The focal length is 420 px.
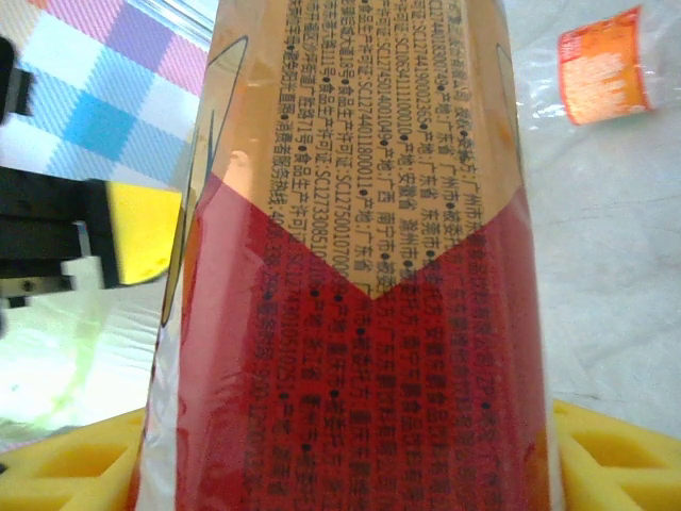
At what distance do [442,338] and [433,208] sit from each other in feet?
0.060

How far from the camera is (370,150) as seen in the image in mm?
63

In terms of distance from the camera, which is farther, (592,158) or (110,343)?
(110,343)

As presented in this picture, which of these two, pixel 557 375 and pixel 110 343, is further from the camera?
pixel 110 343

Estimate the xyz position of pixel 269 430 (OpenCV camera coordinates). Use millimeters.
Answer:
(-8, 22, 52)

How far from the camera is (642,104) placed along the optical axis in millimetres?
243

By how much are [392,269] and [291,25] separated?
0.045m

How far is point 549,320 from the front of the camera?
264mm

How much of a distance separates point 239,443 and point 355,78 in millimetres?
56

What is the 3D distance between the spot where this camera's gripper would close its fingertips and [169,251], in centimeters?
15.7

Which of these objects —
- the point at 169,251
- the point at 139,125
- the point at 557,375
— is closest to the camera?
the point at 169,251

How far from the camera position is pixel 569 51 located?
25.2 centimetres

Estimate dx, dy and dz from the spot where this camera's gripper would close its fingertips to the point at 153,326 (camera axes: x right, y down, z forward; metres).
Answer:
(-0.219, 0.048, 0.405)

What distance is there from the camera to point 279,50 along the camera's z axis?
2.68 inches

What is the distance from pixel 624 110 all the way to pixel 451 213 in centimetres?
25.9

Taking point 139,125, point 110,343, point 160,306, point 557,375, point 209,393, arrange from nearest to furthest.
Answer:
point 209,393 < point 557,375 < point 110,343 < point 160,306 < point 139,125

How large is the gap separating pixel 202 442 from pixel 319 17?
0.068 meters

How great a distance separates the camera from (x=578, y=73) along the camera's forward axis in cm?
24.8

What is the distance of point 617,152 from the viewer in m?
0.266

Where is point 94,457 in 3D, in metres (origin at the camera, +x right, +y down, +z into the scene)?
(-0.038, 0.031, 0.065)

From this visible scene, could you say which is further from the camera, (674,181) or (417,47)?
(674,181)

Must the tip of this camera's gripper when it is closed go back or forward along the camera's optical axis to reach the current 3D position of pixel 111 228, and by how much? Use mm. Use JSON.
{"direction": "forward", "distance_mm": 132}

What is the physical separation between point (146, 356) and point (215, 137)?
48.6cm

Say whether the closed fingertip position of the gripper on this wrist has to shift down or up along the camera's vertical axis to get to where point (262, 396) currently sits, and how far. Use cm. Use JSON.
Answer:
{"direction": "up", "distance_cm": 1.7}

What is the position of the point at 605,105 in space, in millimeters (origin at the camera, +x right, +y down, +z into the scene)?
(163, -91, 250)

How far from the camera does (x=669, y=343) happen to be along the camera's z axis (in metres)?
0.210

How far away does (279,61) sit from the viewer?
0.067 m
